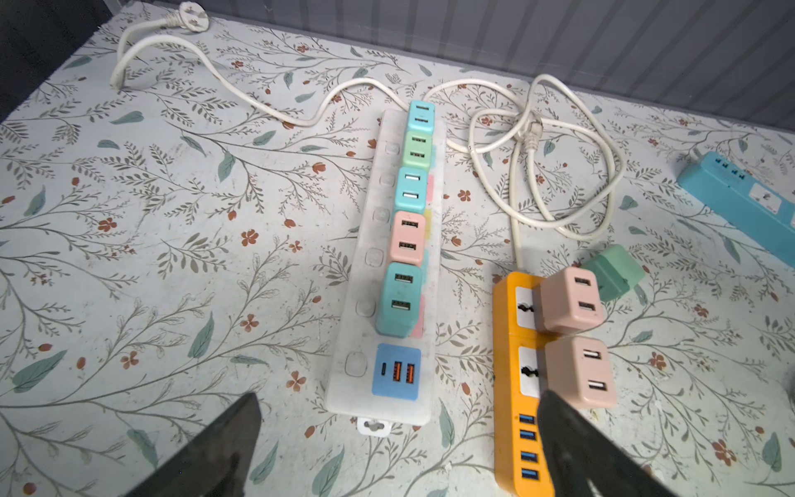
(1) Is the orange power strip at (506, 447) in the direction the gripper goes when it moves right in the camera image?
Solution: yes
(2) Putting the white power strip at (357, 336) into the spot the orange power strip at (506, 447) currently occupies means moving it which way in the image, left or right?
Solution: right
